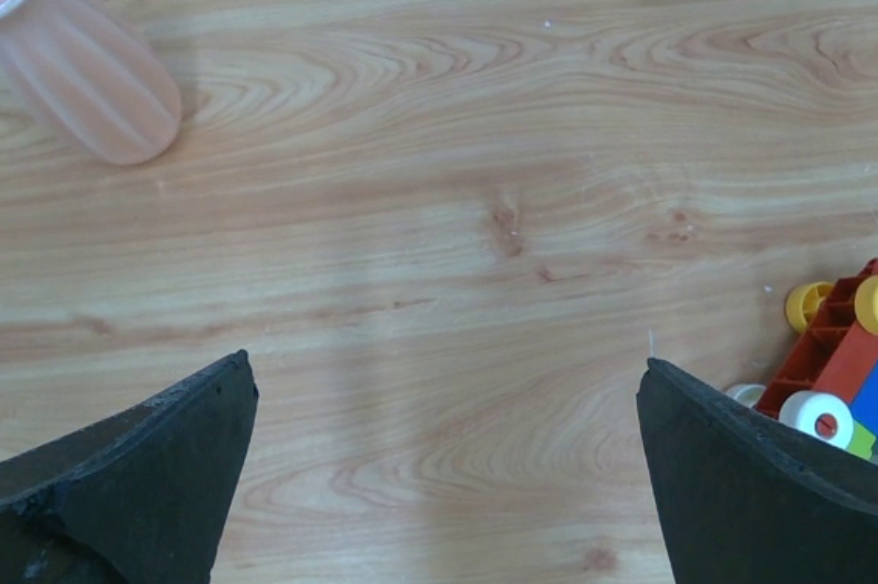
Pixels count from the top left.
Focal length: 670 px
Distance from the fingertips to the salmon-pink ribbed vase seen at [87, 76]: 21.0 cm.
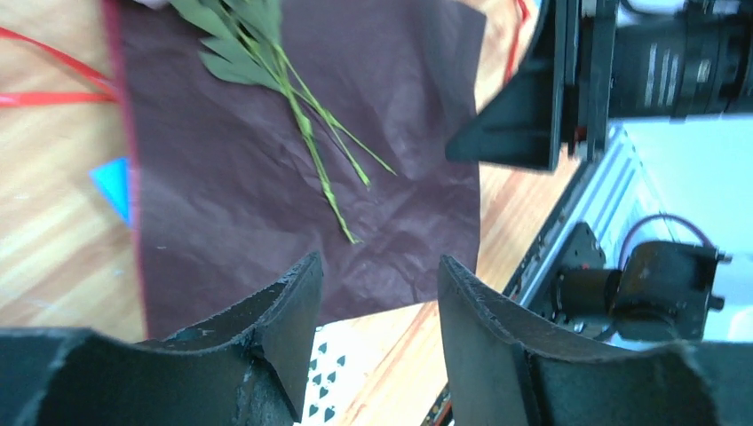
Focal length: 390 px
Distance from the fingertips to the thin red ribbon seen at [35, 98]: 21.5 cm.
